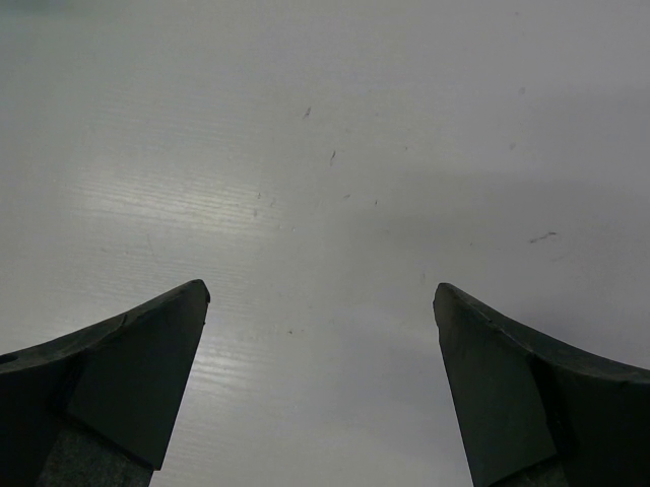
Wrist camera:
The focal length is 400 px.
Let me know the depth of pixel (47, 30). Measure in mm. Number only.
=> 292
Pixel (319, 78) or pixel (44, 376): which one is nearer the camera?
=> pixel (44, 376)
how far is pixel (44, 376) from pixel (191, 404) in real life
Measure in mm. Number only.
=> 224
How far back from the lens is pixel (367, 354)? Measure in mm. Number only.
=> 265
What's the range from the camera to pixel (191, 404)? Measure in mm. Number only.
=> 270
